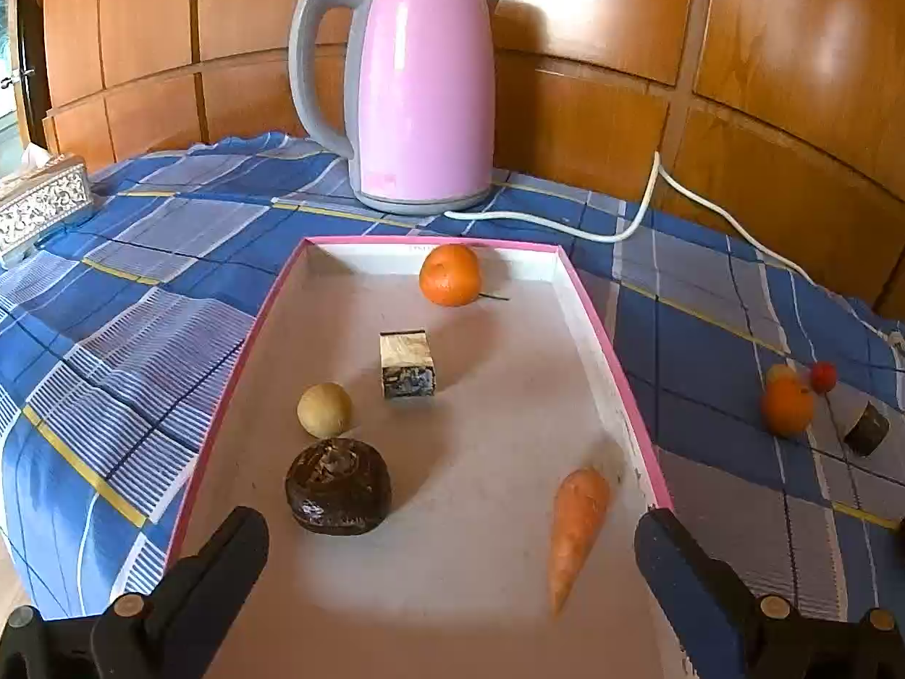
Seen from the camera, in which direction would pushing the pink kettle sideways first bring it nearer to the carrot: left or right?
right
If a portrait-mode effect kept the foreground crisp and blurred the background, which of the pink kettle or the dark brown round fruit located at column 338, row 487 would end up blurrier?
the pink kettle
If this image were mirrored top-to-bottom, would the dark brown round fruit located at column 338, row 487 then be to the left or right of the carrot?
left
If both were identical tools, which would look smaller to this wrist camera, the pink kettle or the carrot?
the pink kettle
A gripper starting at the camera moves straight at a fixed speed. Which of the carrot or the mandarin located at column 448, row 275 takes less time to reach?
the carrot
